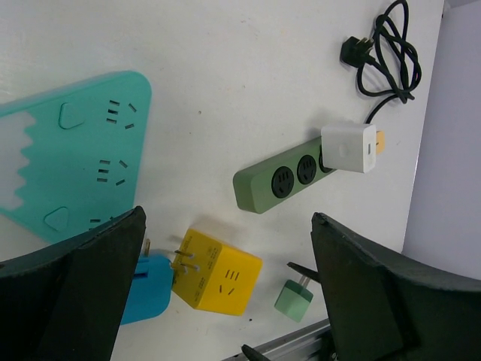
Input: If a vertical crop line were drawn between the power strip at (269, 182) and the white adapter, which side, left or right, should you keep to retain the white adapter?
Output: right
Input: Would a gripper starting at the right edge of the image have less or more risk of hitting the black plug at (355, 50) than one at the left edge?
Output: more
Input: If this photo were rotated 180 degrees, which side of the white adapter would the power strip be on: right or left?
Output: right
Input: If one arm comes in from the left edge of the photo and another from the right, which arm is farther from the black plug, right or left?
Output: left
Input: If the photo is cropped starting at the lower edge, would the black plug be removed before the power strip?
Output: no
